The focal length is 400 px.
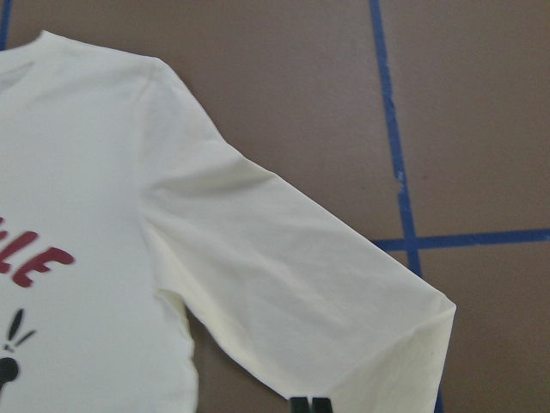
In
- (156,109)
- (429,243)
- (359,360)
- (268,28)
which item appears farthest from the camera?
(268,28)

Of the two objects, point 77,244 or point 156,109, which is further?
point 156,109

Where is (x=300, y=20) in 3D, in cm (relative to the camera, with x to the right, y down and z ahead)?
(2.5, -18.8, 40.5)

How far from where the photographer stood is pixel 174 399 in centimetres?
31.4

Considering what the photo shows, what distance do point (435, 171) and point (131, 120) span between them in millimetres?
283

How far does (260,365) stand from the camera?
319mm

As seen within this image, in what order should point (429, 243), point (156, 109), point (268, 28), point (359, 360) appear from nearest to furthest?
point (359, 360), point (429, 243), point (156, 109), point (268, 28)

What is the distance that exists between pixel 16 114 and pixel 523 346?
501 mm

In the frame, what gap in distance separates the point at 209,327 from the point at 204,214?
95 mm

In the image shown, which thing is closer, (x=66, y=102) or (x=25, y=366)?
(x=25, y=366)

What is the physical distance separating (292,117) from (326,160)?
0.054 meters

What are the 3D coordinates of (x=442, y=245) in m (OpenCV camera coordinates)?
(0.141, 0.034, 0.337)

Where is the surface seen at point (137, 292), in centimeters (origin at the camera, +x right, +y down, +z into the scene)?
(-11.7, 7.4, 33.6)

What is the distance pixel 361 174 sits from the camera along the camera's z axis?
14.07 inches

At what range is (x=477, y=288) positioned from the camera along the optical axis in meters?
0.327

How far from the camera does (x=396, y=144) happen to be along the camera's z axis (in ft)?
1.188

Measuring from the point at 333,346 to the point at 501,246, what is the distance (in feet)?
0.540

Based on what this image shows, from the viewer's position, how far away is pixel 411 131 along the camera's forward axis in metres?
0.364

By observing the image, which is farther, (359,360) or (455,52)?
(455,52)

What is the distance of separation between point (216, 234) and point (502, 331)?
246 millimetres

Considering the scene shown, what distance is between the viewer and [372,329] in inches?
12.35

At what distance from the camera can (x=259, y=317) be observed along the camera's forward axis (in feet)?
1.071

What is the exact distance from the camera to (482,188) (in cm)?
34.6
